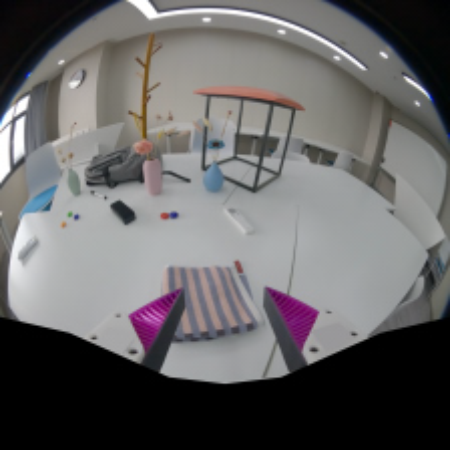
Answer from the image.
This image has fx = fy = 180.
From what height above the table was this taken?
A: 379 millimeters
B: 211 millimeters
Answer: A
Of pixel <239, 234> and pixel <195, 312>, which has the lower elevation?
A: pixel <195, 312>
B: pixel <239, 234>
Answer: B
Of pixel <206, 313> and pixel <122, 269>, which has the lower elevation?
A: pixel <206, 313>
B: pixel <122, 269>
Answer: B
